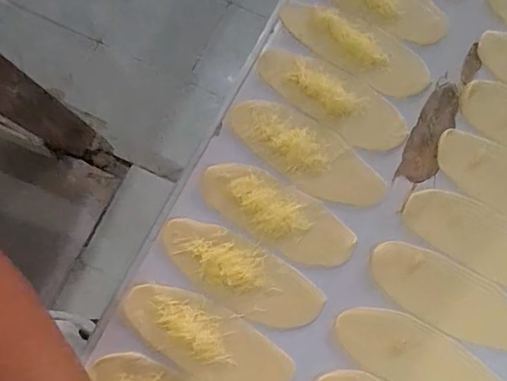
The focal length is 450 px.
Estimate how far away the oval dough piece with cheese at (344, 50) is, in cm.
54.5
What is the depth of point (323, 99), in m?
0.52
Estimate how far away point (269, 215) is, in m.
0.49
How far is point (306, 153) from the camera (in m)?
0.51
